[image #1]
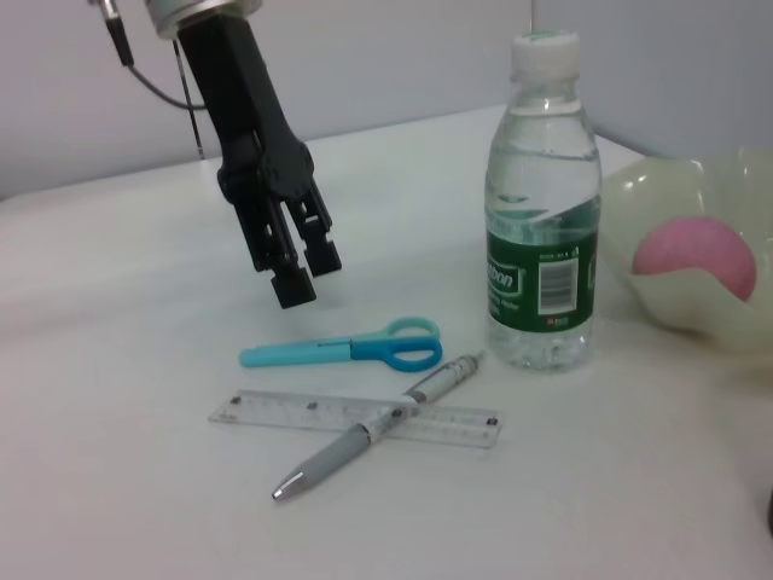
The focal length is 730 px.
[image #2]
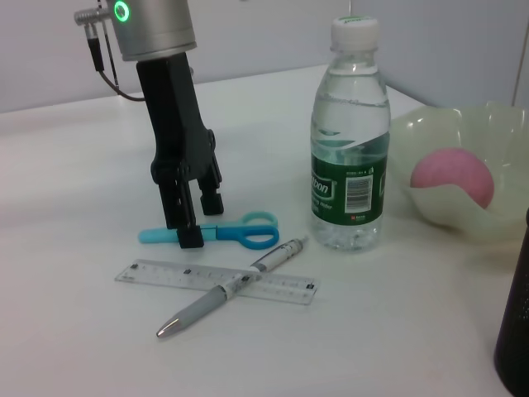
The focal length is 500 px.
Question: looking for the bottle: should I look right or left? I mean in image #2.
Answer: Right.

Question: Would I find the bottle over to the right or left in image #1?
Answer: Right.

